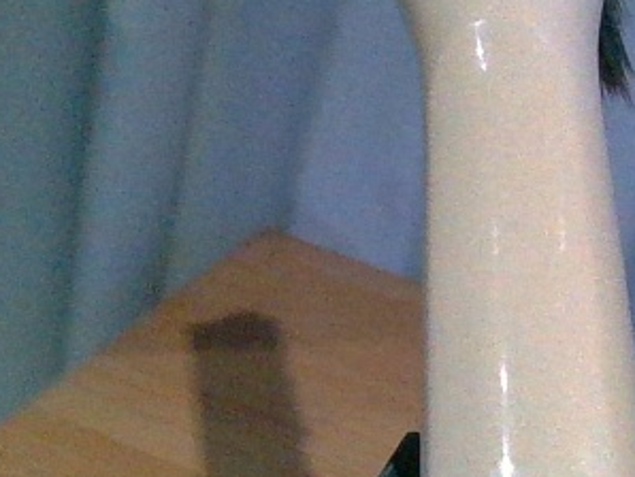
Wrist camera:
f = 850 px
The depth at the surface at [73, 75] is 723 millimetres.
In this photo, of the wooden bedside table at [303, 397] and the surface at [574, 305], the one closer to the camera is the surface at [574, 305].
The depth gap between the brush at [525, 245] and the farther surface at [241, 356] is 538 millimetres.
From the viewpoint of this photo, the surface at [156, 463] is 510 millimetres away.
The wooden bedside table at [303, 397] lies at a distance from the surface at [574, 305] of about 517 millimetres.
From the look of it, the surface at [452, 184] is 93 millimetres from the camera.
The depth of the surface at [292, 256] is 793 millimetres.
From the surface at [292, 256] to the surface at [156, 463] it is 314 millimetres.
